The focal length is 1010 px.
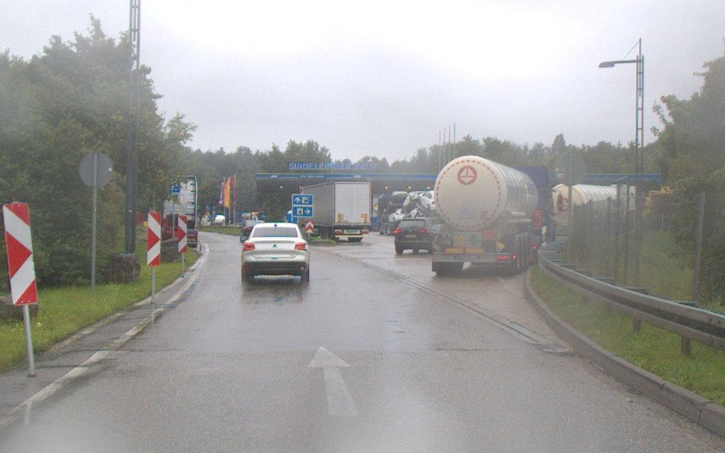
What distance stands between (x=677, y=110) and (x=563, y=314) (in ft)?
52.2

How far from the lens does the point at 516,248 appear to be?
95.4ft

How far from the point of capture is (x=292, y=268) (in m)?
25.1

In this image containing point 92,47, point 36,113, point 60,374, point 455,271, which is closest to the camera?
point 60,374

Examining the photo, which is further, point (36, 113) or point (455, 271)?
point (455, 271)

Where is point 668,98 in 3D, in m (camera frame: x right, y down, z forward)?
(9.62, -3.83, 31.64)

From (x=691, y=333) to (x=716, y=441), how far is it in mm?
2677

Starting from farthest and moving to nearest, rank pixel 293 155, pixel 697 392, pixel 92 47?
pixel 293 155, pixel 92 47, pixel 697 392

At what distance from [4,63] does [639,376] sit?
740 inches

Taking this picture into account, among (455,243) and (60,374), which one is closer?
(60,374)

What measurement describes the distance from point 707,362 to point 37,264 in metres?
6.89

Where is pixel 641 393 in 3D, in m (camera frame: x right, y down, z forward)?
(2.61, 1.48, 9.37)

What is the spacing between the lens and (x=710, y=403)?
821cm

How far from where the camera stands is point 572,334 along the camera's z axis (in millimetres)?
13405

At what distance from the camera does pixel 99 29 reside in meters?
50.2

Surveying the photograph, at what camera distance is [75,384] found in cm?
1038

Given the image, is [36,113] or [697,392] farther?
[36,113]

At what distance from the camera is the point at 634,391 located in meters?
9.79

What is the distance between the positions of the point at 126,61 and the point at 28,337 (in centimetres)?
3870

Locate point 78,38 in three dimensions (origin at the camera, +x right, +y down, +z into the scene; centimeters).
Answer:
(-1440, -904, 5100)

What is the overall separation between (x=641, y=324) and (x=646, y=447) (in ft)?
19.7

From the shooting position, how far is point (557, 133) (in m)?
27.8

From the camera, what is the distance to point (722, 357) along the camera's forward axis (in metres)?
10.6
